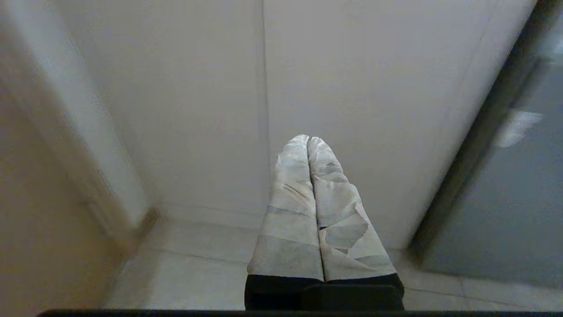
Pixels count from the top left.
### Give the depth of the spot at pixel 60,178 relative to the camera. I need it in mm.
Approximately 890mm.

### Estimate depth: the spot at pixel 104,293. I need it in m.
Approximately 1.105m.

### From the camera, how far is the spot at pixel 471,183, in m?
Approximately 0.888m.

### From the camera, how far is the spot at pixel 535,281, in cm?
Approximately 114.6cm.

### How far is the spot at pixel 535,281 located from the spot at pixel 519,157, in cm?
Approximately 70.6cm.

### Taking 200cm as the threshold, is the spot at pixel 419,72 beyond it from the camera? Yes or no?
No.

